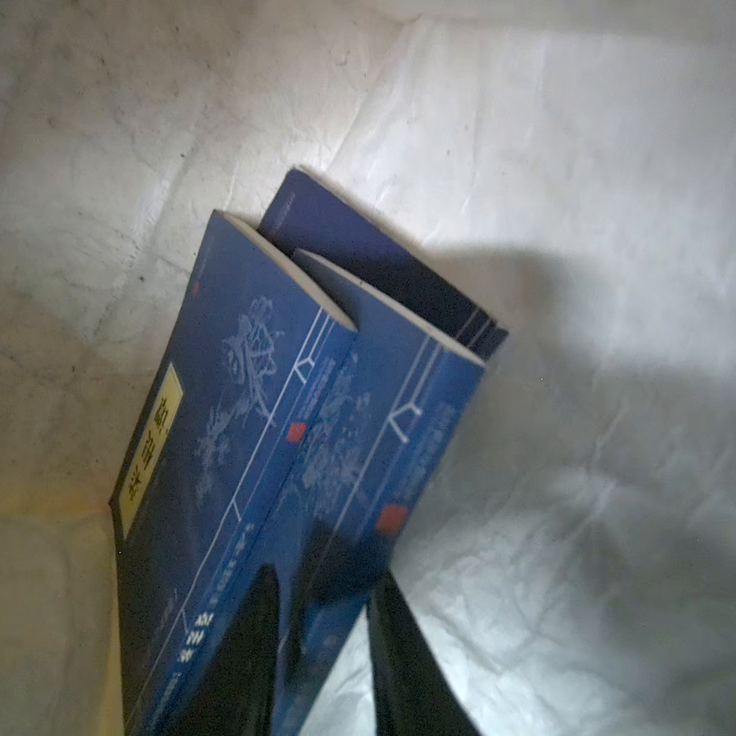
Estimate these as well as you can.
Question: To get to the yellow label, does the navy book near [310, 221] need to travel up or down in the frame? Format: JSON
Answer: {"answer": "down"}

Question: Would moving the gripper ahead by 7 cm leave its fingertips short of the navy book? Format: JSON
Answer: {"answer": true}

Question: Which sideways direction should the gripper take to line up with the yellow label? Format: JSON
Answer: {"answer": "left"}

Question: Against the yellow label, is the navy book positioned right or left in this shot? Format: JSON
Answer: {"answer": "right"}

